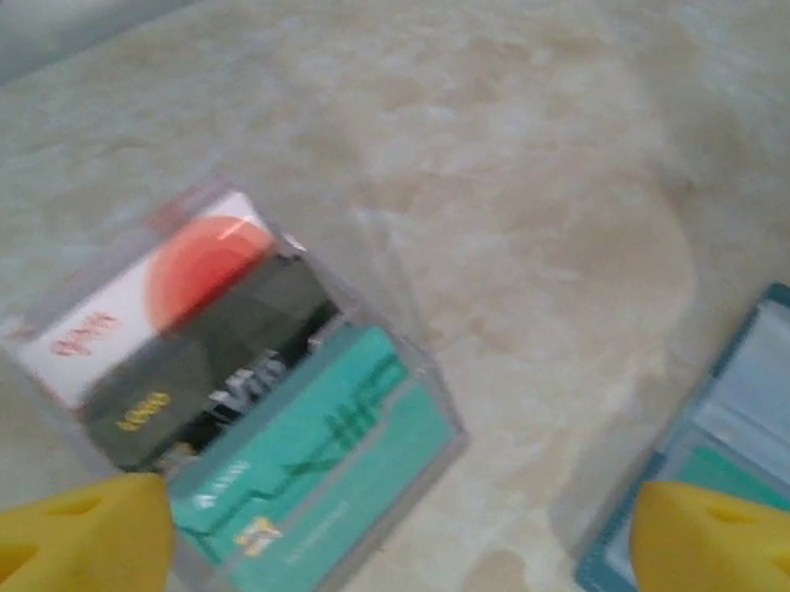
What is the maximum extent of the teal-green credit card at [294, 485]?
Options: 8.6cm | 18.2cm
8.6cm
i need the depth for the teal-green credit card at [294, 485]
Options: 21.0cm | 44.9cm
21.0cm
